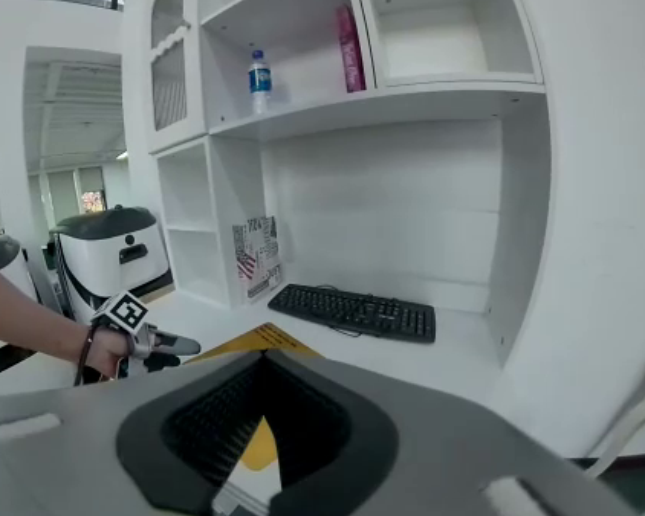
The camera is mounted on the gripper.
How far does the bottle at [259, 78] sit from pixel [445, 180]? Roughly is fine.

567 millimetres

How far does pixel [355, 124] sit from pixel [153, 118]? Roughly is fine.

621 millimetres

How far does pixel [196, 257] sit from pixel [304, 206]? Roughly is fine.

459 millimetres

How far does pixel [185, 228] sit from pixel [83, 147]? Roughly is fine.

5279 millimetres

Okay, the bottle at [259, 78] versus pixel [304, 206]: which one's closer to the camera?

the bottle at [259, 78]

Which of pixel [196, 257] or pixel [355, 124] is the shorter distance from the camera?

pixel [355, 124]

